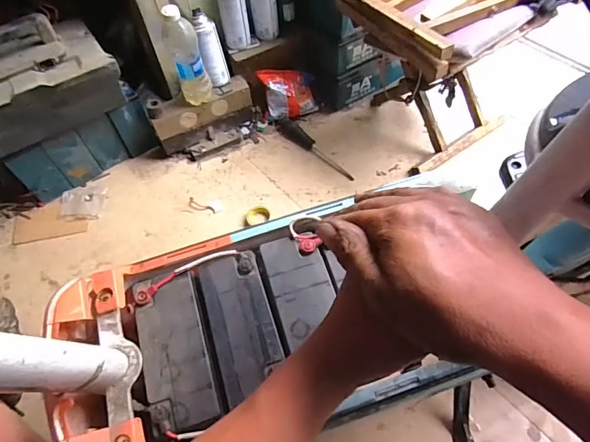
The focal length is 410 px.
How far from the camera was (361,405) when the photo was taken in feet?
1.41

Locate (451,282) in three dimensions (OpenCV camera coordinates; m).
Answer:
(0.080, 0.031, 0.211)

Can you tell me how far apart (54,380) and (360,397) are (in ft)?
0.95

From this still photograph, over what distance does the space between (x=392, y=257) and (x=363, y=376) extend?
103mm

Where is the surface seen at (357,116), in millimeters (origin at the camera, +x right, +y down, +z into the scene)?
(165, -276, 1089)

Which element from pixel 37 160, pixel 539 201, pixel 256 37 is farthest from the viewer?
pixel 256 37

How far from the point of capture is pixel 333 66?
1.03 meters

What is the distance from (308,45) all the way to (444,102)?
0.37m

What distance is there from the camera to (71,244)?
0.91 meters

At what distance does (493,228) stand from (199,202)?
0.79m

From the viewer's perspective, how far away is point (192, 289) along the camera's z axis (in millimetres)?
490

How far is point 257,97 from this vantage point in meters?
1.11

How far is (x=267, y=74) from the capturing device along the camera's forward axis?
106.7 cm

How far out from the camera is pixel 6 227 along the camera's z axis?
0.96 meters

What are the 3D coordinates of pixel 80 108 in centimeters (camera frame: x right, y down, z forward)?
(-44.9, -23.6, 86.9)

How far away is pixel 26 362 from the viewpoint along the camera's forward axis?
1.031 ft

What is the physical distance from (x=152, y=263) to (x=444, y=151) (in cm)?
73.4

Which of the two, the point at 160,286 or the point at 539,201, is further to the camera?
the point at 160,286

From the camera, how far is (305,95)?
109.0 centimetres

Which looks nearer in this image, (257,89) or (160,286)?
(160,286)

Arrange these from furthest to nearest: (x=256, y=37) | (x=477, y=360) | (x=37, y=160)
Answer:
(x=256, y=37) > (x=37, y=160) > (x=477, y=360)

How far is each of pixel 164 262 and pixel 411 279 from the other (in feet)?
1.21

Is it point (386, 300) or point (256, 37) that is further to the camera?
point (256, 37)
